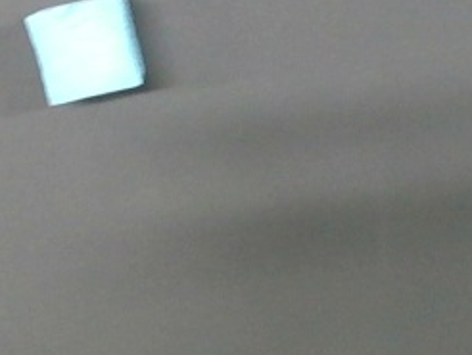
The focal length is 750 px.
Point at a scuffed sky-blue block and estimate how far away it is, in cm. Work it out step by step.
Position in the image: (87, 52)
Edges: (37, 60), (135, 37)
Span in the image = √((135 - 37)² + (60 - 37)²) = 101 px
Physical span ≈ 6.4 cm
Depth = focal length × physical span / span in the image = 750 × 6.4 / 101 = 47.5 cm
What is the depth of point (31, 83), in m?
0.538
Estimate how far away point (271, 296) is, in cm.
58.4
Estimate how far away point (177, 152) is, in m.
0.552
